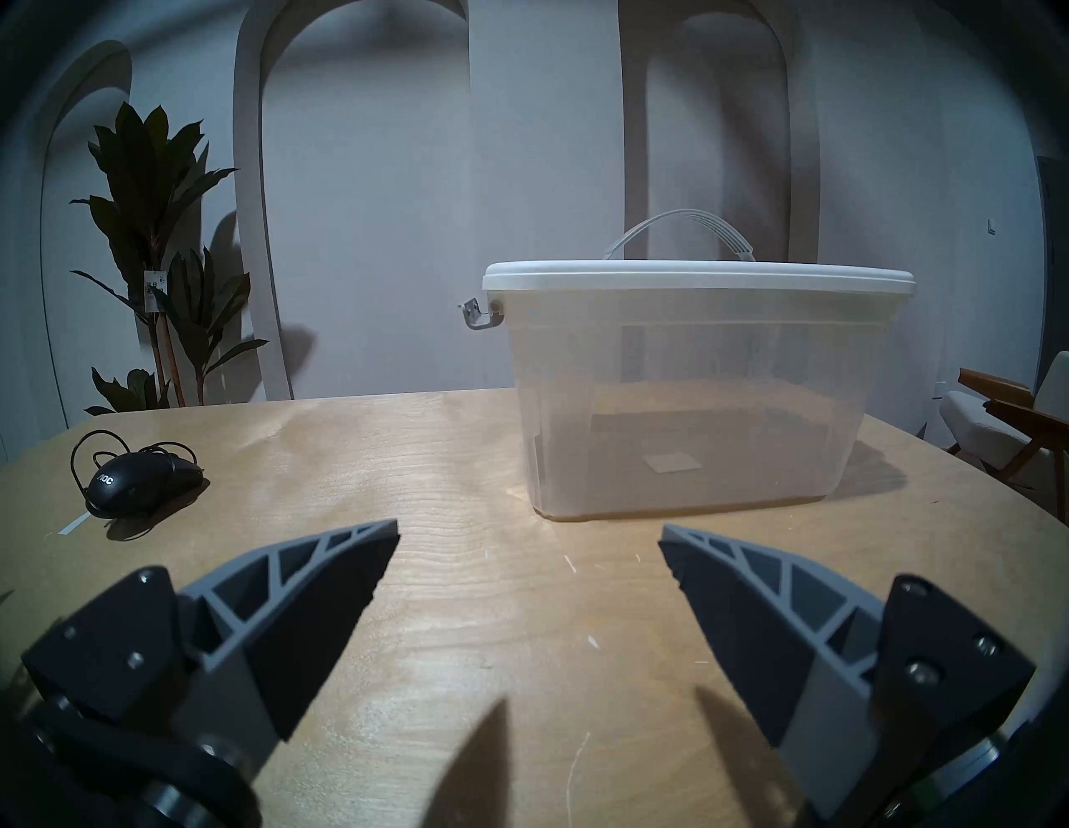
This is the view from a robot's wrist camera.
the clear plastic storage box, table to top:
6.5 inches
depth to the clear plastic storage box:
10.0 inches
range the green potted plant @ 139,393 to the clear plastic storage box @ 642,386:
62.9 inches
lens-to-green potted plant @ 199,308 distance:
45.2 inches
